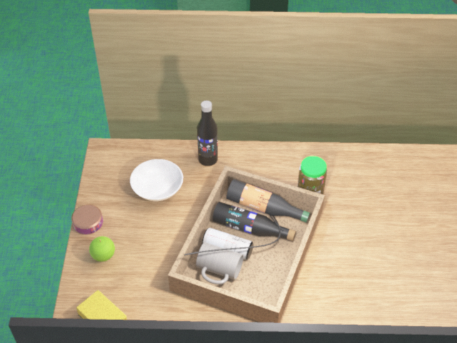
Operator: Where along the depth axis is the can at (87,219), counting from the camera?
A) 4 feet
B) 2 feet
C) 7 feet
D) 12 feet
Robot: C
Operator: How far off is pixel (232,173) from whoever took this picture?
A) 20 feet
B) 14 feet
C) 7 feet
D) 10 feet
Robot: C
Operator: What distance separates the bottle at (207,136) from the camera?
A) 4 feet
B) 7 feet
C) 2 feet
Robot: B
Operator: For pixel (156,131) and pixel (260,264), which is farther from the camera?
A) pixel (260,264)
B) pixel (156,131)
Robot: B
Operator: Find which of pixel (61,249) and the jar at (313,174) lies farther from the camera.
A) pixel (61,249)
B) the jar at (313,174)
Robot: A
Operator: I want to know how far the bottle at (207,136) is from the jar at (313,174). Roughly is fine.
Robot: 1 foot
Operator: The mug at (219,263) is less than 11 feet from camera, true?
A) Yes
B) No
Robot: A
